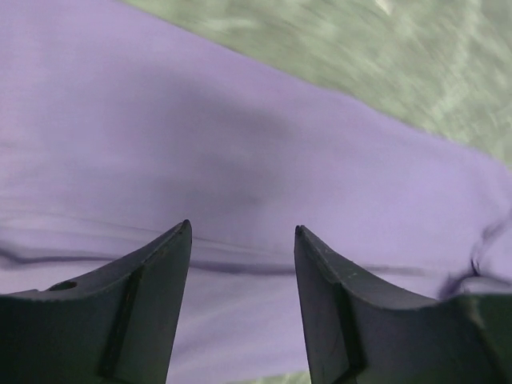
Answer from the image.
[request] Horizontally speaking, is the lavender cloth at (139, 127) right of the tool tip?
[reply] No.
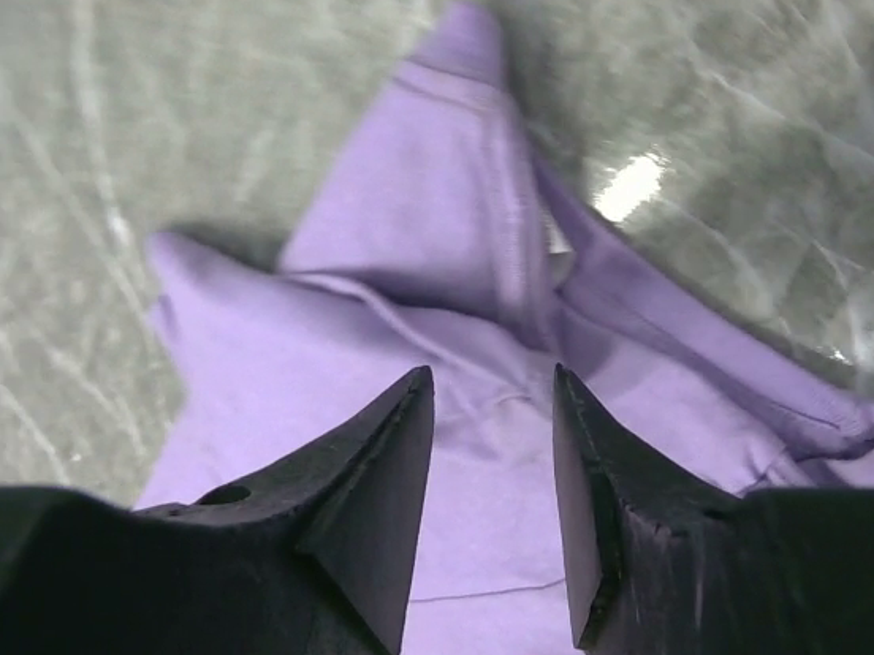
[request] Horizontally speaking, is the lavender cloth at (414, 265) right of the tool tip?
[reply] No.
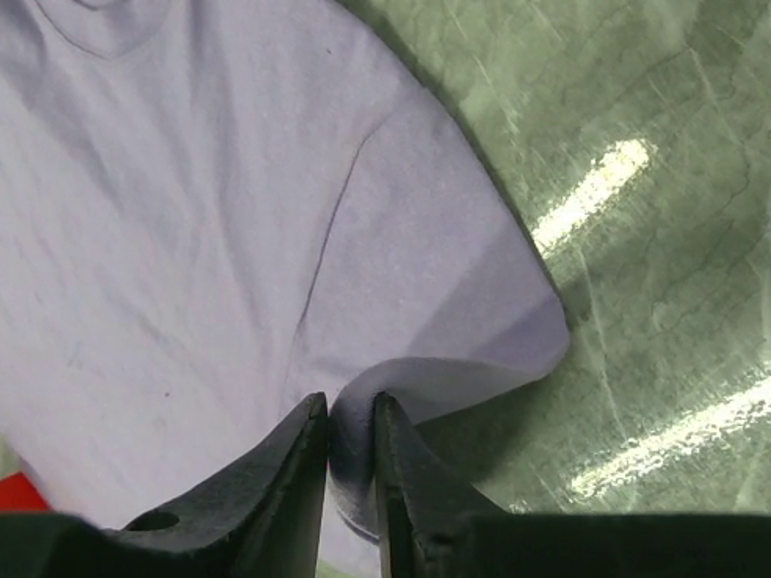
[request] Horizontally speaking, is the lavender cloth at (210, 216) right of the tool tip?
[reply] No.
